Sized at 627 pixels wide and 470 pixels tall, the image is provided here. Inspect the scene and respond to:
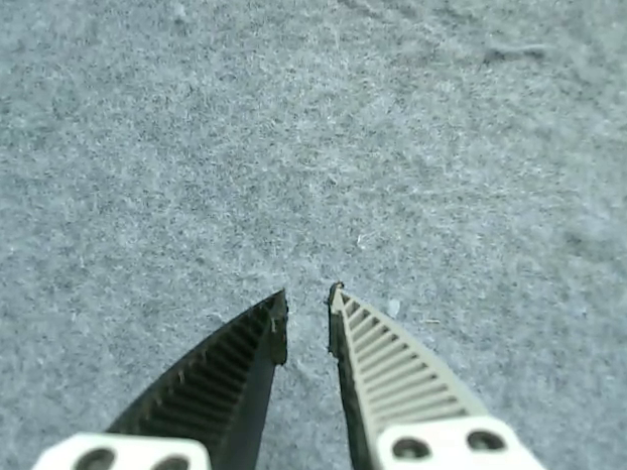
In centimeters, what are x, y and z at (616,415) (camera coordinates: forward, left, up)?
(14.9, -9.9, -5.9)

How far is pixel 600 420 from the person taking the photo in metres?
0.149

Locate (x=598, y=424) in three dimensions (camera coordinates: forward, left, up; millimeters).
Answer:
(149, -93, -62)

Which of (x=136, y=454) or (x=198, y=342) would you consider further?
(x=198, y=342)

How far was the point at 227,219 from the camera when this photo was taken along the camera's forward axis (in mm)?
163

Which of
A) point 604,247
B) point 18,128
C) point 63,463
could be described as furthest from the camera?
point 18,128

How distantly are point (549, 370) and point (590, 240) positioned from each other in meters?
0.045

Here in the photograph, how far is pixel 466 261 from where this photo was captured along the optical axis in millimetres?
155

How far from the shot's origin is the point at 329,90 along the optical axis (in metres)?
0.162

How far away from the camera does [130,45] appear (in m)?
0.169

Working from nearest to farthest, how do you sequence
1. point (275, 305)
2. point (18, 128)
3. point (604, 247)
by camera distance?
1. point (275, 305)
2. point (604, 247)
3. point (18, 128)

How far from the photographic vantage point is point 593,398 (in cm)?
14.9

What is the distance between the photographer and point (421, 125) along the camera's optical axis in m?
0.158

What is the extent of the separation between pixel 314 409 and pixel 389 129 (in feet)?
0.330

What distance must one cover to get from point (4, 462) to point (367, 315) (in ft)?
0.498

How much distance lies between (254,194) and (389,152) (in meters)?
0.050

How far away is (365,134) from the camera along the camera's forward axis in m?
0.160

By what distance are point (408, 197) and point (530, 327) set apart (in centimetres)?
5.9

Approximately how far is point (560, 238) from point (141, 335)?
0.149 metres

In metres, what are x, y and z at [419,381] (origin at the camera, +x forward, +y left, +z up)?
(0.091, -0.021, -0.029)

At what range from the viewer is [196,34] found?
0.167m

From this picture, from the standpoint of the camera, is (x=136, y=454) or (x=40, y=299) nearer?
(x=136, y=454)
